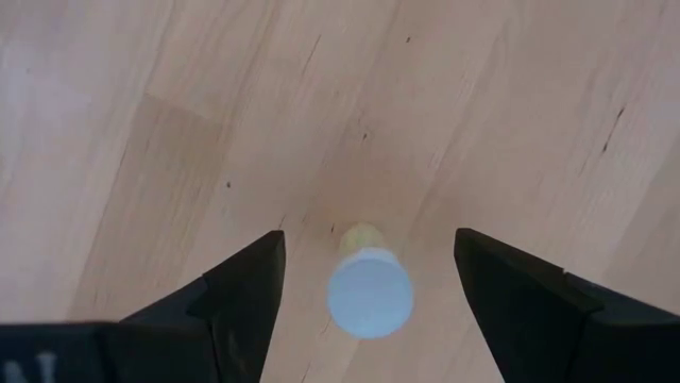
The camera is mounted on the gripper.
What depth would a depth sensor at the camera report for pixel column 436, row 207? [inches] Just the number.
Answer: 6.4
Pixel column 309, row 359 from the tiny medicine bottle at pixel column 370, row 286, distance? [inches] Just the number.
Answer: 3.6
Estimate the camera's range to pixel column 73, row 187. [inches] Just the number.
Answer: 6.7
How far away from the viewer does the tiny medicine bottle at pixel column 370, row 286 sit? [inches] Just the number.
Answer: 4.1
